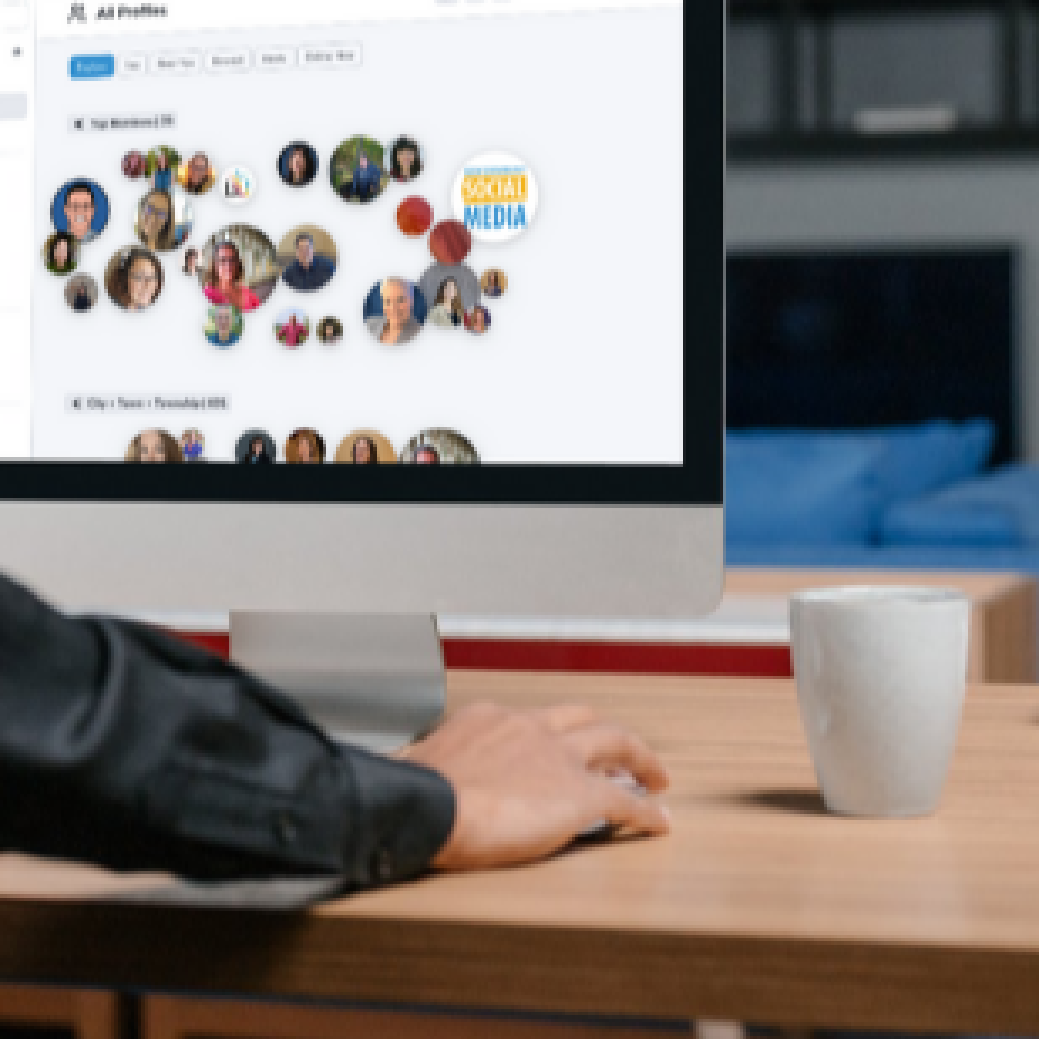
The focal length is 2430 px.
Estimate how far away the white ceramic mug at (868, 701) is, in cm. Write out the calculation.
Opposite edges: (879, 586), (879, 818)
Real size ≈ 9.6 cm
Size in the image = 818 - 586 = 232 px
Distance = focal length · real size / size in the image = 2430 · 9.6 / 232 = 100.6 cm
